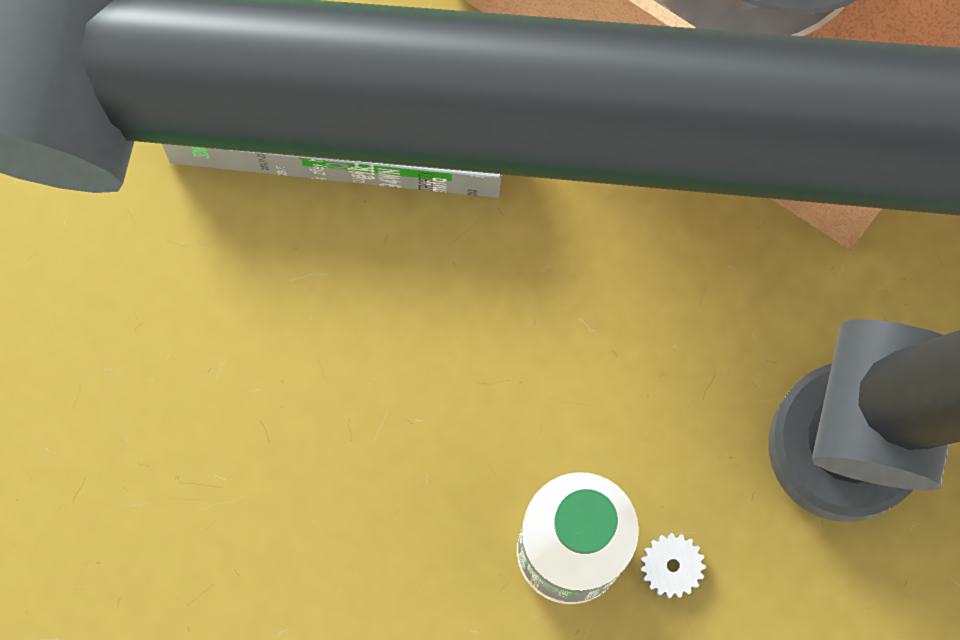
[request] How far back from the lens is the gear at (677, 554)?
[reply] 1.40 m
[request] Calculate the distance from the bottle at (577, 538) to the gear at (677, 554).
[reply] 0.16 m
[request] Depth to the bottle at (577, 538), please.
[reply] 1.25 m
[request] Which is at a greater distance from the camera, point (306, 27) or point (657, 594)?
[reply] point (657, 594)
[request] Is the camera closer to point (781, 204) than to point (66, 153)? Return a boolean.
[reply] false
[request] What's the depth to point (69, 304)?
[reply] 1.42 m
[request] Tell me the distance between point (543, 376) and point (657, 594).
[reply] 0.13 m
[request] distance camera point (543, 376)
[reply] 1.42 m
